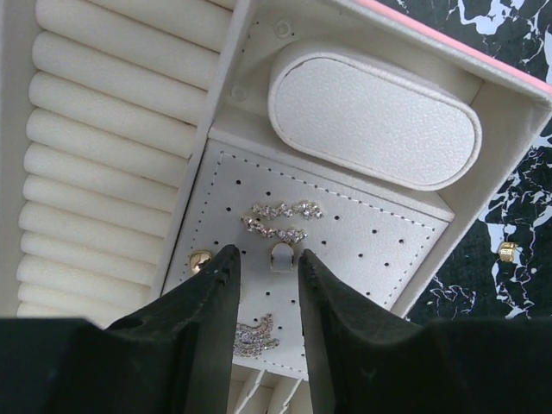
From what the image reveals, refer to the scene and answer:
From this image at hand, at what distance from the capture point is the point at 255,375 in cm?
18.9

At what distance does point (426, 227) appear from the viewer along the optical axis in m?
0.144

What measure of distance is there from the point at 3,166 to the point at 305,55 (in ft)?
0.369

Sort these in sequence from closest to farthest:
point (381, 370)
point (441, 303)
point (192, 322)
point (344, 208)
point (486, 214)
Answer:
1. point (381, 370)
2. point (192, 322)
3. point (344, 208)
4. point (486, 214)
5. point (441, 303)

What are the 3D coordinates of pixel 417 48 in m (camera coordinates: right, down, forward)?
(0.048, -0.054, 0.128)

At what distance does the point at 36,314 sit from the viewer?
0.586ft

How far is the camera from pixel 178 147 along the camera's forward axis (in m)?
0.139

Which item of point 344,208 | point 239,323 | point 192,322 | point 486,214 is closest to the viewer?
point 192,322

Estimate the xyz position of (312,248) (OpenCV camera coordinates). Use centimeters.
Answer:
(1.5, 1.7, 15.1)

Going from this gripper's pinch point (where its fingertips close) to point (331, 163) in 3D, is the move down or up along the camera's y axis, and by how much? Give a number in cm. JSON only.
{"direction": "up", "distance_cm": 3.5}

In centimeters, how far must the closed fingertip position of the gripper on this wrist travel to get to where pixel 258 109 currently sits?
5.9

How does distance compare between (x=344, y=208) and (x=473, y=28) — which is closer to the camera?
(x=344, y=208)

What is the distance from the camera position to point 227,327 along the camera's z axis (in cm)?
11.0

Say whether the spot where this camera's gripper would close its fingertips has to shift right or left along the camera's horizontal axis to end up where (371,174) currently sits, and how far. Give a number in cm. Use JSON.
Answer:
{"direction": "right", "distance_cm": 3.6}

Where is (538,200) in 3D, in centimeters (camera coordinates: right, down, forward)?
(16.2, -0.4, 22.9)

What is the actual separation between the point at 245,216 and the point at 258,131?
1.30 inches

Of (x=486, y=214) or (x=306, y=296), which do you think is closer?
(x=306, y=296)

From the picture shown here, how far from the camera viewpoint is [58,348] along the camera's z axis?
32 mm

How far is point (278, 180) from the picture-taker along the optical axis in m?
0.137

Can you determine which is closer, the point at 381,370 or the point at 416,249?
the point at 381,370

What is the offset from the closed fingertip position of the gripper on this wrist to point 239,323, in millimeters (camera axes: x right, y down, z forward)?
(-13, 34, 20)

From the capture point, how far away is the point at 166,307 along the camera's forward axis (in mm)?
84

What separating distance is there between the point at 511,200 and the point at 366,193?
5.65 inches

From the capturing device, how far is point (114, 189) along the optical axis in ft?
0.484

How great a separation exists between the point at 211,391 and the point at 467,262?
8.72 inches

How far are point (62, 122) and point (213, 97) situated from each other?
0.196ft

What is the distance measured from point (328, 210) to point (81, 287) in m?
0.119
